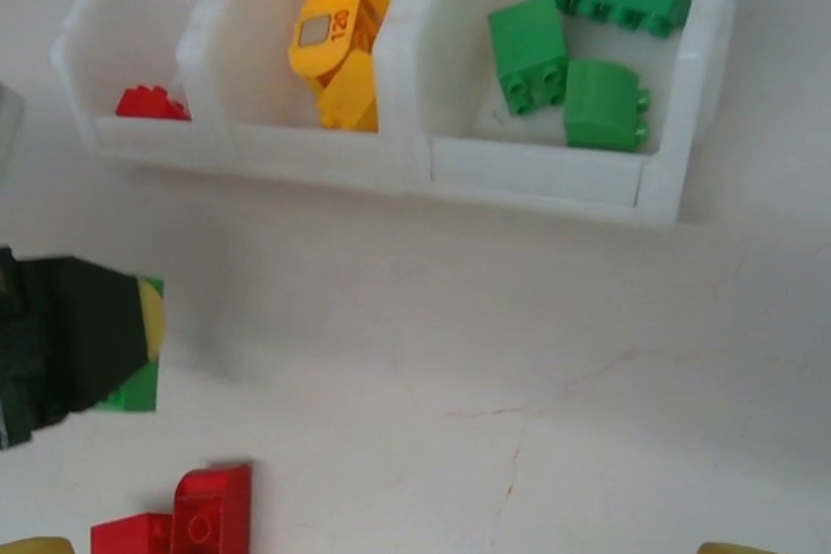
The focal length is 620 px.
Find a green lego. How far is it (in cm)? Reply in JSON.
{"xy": [527, 37], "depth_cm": 28.5}
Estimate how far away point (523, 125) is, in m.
0.310
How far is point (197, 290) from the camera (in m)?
0.375
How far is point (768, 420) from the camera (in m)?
0.234
